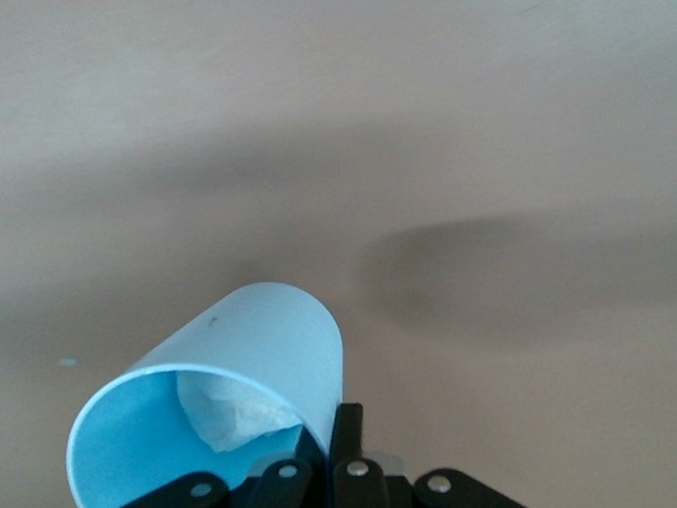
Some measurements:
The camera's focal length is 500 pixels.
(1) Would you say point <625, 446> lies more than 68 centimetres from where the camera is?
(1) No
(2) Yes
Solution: (1) No
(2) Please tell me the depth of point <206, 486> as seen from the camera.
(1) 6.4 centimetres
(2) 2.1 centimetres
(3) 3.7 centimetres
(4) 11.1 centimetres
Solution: (4) 11.1 centimetres
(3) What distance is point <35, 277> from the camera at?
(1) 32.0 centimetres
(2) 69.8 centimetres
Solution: (1) 32.0 centimetres
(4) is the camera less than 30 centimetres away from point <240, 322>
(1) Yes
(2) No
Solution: (1) Yes
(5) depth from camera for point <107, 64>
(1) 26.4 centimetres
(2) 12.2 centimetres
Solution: (1) 26.4 centimetres
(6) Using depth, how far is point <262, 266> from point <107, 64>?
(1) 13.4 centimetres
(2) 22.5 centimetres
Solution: (1) 13.4 centimetres
